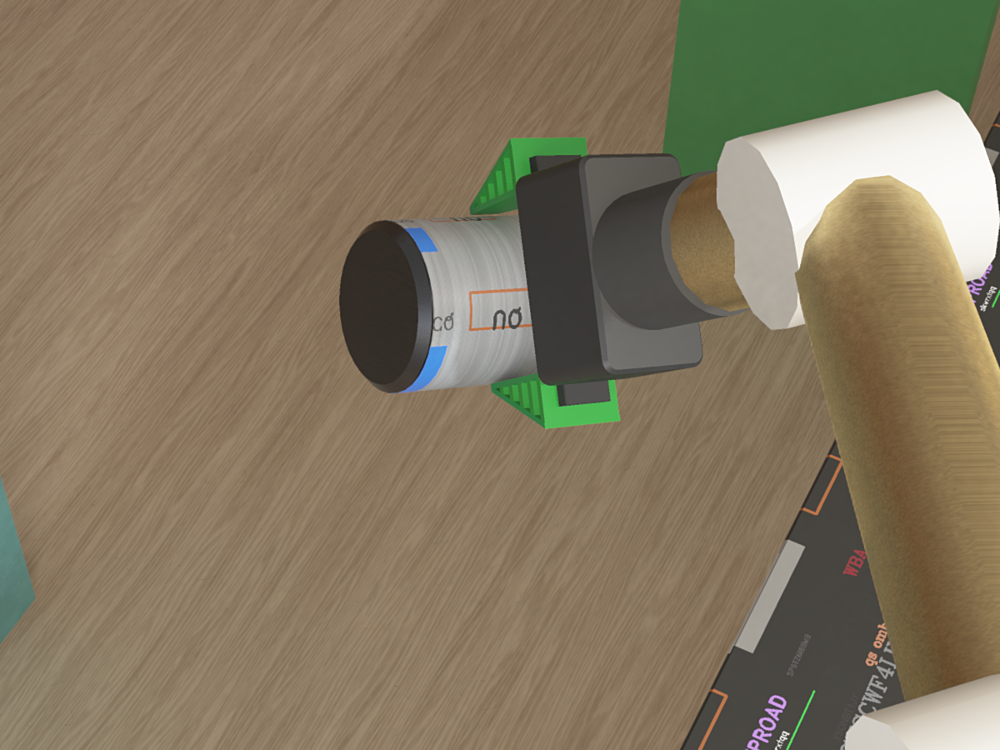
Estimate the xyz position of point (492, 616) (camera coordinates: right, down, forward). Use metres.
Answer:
(-0.008, 0.259, 2.219)

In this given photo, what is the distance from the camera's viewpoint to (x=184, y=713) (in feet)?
7.012

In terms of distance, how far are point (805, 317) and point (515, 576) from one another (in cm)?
160.3

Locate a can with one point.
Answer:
[437,303]

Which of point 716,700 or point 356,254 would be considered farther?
point 716,700

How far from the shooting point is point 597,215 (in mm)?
803

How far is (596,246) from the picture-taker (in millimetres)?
794

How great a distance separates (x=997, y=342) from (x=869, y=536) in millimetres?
725

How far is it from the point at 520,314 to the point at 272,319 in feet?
5.301

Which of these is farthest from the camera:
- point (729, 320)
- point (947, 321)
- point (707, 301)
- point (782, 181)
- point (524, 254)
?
point (729, 320)

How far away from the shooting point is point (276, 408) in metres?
2.385

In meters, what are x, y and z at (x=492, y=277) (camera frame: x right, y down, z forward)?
(-0.003, -0.041, 0.869)

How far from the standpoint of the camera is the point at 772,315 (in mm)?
710

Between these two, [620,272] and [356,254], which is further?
[356,254]

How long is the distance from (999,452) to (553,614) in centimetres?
167.9

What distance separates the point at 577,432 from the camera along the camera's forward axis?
2374 mm

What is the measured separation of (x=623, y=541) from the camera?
7.487 ft

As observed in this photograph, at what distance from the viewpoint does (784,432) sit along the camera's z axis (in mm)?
2380
